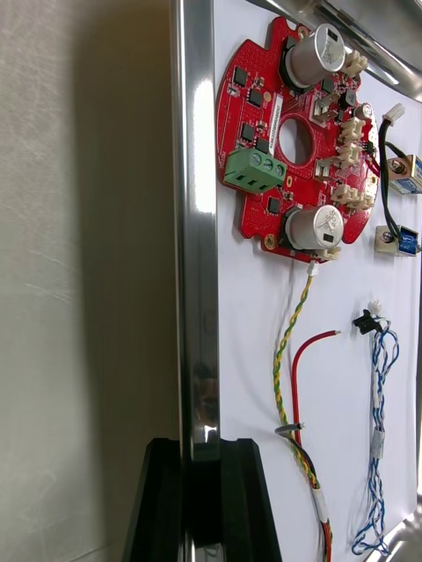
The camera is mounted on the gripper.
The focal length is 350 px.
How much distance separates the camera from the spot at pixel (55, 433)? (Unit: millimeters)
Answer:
113 millimeters
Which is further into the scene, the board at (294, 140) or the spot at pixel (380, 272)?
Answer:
the spot at pixel (380, 272)
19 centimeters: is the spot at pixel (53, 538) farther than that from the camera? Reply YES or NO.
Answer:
NO
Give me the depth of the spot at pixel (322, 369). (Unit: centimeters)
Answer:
20.8 centimeters
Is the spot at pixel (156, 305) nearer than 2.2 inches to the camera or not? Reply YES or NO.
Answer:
NO
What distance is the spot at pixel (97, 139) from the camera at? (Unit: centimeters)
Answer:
11.3 centimeters
